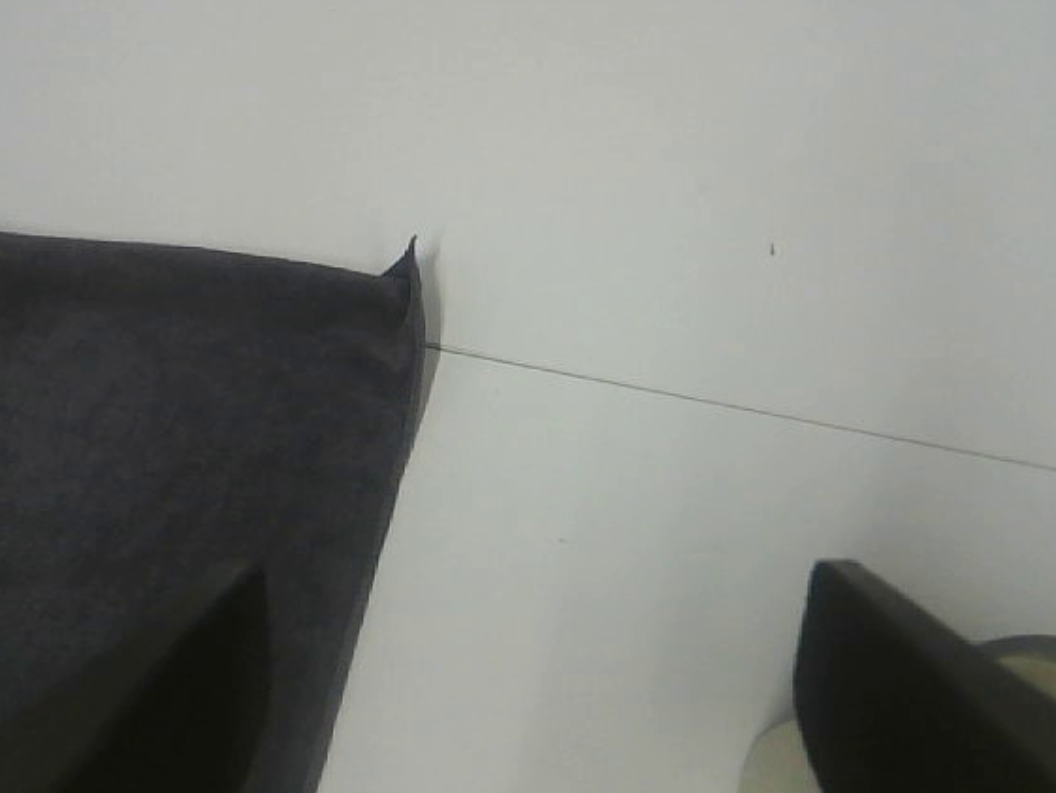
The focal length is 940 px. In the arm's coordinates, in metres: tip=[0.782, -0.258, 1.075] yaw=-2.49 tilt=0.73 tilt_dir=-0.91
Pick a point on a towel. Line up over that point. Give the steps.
Towel: pixel (140, 437)
Where the gripper would land: (519, 717)
Error right in the image ≈ -0.183 m
Error up in the image ≈ 0.127 m
Image right, in the arm's axes = (cos(yaw), sin(yaw)) = (cos(-2.49), sin(-2.49)) = (-0.795, -0.606)
Image up, in the arm's axes = (-sin(yaw), cos(yaw)) = (0.606, -0.795)
Move = error right · image right + error up · image up = -0.183 · (-0.795, -0.606) + 0.127 · (0.606, -0.795) = (0.222, 0.010) m
Goal = tip + move = (0.782, -0.258) + (0.222, 0.010) = (1.004, -0.248) m
Distance to move = √(0.222² + 0.010²) = 0.222 m
Lined up already (within 0.02 m)? 0.222 ≥ 0.02, so no
